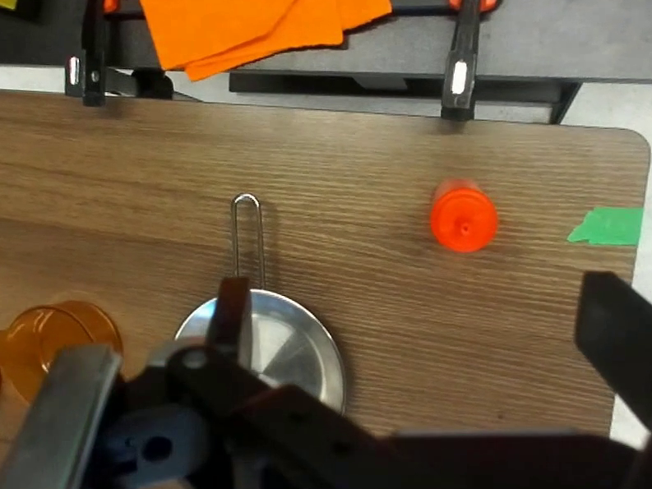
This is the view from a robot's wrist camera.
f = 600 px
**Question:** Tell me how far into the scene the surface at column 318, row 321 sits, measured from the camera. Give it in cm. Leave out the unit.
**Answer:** 42.1

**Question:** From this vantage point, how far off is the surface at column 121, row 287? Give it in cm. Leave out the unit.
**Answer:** 47.6

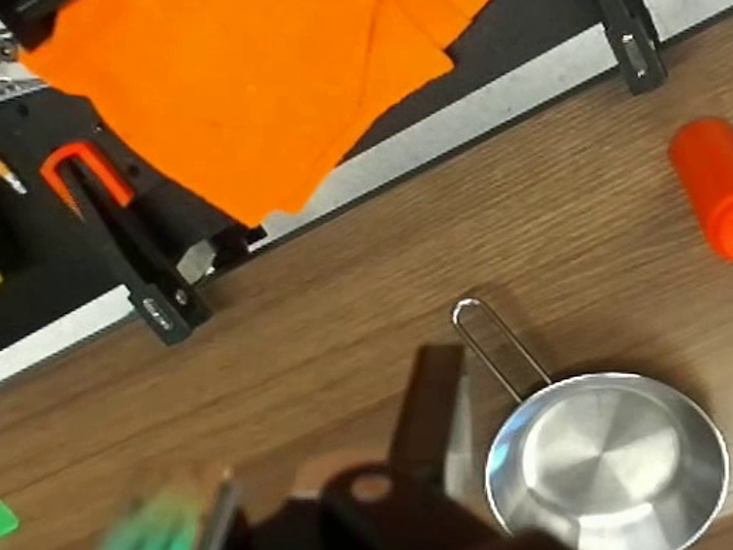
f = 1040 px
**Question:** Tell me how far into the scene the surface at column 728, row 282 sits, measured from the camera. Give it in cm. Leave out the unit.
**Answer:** 53.2

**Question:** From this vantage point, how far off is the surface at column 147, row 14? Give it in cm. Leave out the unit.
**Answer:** 47.8

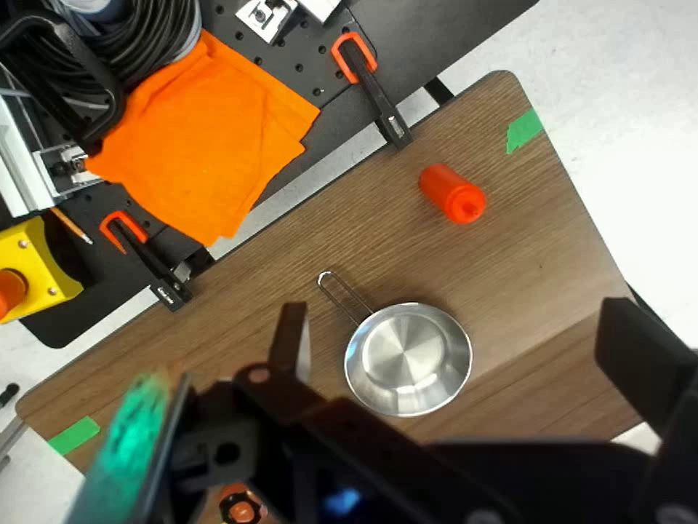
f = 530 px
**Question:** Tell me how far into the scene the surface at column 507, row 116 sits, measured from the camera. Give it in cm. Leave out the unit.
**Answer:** 50.4

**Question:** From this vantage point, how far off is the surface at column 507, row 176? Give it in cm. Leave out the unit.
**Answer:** 52.5

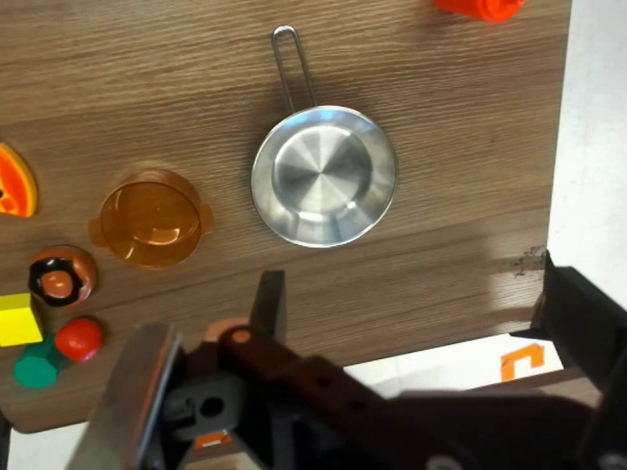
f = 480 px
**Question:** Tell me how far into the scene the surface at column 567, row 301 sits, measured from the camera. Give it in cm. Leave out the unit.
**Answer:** 14.4

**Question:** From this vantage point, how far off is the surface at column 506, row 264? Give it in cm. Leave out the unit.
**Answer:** 53.7

